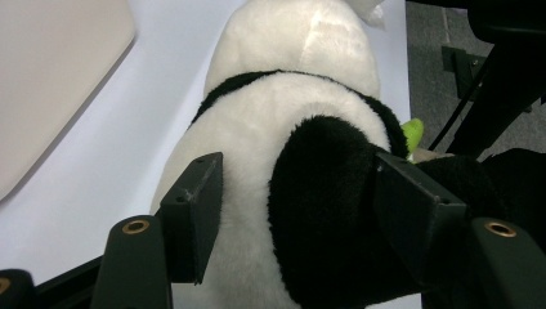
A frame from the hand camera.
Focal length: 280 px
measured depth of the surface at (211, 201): 8.6 cm
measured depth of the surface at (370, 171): 10.0 cm
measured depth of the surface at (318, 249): 11.0 cm
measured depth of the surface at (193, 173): 8.3 cm
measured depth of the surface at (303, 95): 12.9 cm
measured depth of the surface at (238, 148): 12.7 cm
